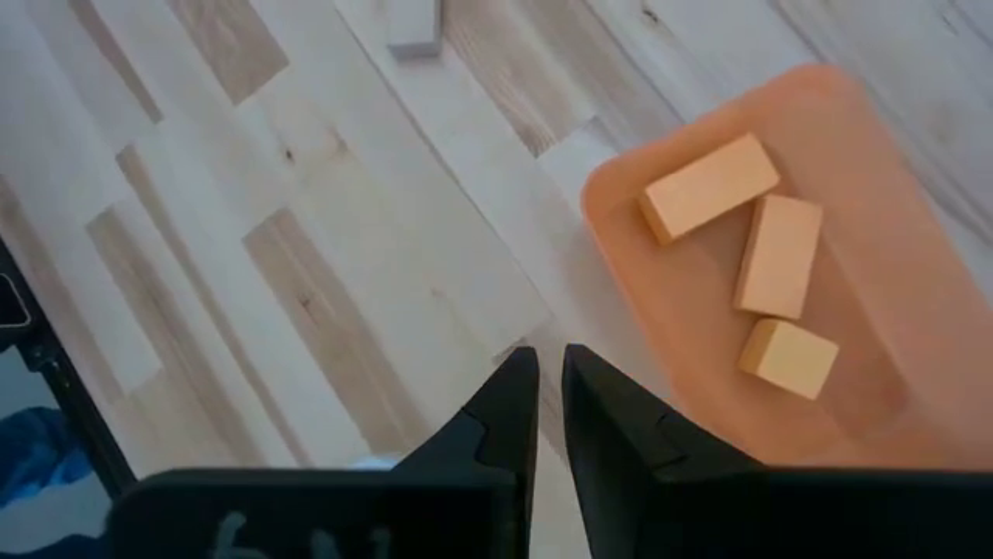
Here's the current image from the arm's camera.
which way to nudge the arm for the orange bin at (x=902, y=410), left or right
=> right
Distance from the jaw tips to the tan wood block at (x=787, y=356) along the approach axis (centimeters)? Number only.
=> 12.3
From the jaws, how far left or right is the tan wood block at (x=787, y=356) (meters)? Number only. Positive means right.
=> 0.130
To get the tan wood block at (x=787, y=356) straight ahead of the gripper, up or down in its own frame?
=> down
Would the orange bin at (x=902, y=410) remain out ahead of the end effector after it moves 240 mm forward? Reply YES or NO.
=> NO.
